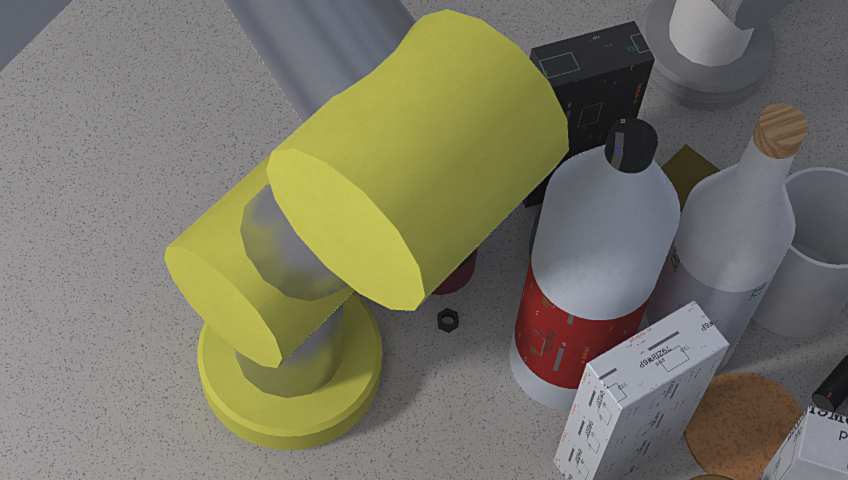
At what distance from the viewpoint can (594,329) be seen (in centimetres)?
101.5

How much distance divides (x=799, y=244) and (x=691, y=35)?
196mm

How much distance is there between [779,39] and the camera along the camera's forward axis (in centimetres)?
132.5

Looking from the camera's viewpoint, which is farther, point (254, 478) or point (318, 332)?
point (254, 478)

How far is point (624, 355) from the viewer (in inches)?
38.06

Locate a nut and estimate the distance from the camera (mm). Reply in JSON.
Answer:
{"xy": [447, 314], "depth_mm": 1168}

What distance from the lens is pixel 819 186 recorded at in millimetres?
1140

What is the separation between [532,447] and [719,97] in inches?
13.94

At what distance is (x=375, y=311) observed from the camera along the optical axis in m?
1.171

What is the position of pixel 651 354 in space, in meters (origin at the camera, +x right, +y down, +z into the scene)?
(0.148, 0.075, 0.968)

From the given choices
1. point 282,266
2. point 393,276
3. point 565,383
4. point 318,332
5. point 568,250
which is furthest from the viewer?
point 565,383

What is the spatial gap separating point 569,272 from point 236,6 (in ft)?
0.945

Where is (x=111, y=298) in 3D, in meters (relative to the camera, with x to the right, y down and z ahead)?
(-0.246, 0.046, 1.166)

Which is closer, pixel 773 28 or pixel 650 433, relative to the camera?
pixel 650 433

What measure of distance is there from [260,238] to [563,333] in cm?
24.9

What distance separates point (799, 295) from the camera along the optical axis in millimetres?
1121

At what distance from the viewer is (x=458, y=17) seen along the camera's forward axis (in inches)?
29.41

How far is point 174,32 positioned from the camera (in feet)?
4.253
